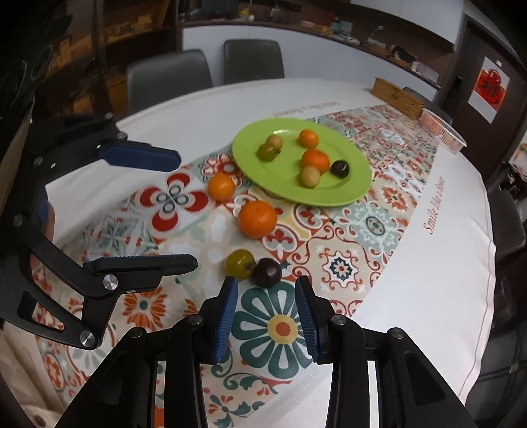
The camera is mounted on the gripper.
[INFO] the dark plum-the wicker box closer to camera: dark plum
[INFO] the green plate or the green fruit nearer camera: green fruit
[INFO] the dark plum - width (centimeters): 3
